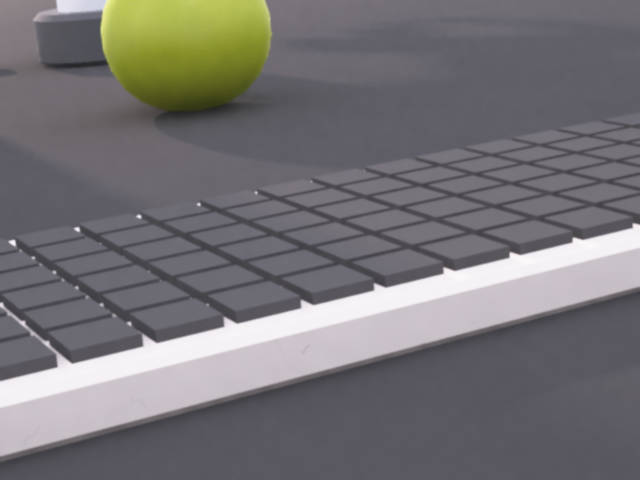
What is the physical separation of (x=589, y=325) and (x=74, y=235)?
0.15 meters

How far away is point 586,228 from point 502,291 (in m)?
0.04

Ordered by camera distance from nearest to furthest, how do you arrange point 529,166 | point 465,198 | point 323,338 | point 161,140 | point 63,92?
1. point 323,338
2. point 465,198
3. point 529,166
4. point 161,140
5. point 63,92

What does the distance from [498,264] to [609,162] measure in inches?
4.13

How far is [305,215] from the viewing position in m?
0.39

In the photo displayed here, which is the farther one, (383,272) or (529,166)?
(529,166)

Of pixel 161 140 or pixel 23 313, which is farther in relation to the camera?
pixel 161 140

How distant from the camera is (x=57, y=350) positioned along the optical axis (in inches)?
11.86

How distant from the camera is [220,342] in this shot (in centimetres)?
29.9

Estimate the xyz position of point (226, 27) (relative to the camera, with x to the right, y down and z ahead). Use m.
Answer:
(-0.044, -0.100, 0.657)

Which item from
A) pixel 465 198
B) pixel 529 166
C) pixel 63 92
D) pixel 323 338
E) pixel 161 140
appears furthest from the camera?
pixel 63 92

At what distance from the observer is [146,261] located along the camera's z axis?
0.36 m

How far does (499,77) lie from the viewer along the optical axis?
712 millimetres

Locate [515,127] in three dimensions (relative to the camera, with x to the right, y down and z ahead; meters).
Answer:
(0.081, -0.046, 0.578)

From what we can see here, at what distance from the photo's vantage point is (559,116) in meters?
0.59

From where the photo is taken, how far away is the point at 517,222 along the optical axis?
0.36m

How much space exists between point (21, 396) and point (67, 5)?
26.59 inches

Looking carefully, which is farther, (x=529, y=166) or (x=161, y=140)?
(x=161, y=140)

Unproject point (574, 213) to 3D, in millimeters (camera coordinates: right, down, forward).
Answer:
(66, -7, 364)

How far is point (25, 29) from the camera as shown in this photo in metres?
1.22

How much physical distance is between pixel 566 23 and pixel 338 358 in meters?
0.64

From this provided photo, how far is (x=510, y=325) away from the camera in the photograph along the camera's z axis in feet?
1.10

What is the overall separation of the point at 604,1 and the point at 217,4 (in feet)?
1.47
